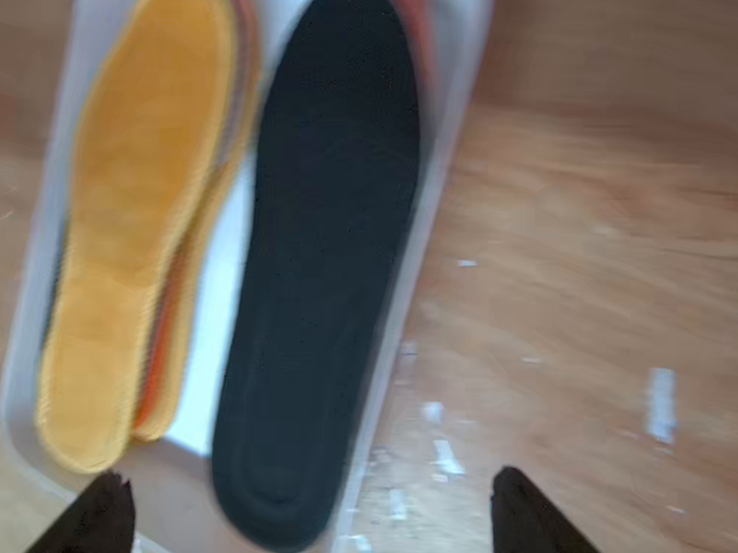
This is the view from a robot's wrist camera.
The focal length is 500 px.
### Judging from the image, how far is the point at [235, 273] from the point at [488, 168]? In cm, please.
About 13 cm

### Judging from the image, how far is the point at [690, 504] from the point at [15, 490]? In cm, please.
About 36 cm

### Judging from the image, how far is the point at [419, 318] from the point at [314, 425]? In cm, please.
About 7 cm

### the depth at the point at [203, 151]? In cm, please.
About 22 cm

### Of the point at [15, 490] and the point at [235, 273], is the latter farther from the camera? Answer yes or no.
No

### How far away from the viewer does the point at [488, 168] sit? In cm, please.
About 23 cm

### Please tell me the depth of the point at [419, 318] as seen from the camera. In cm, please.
About 24 cm

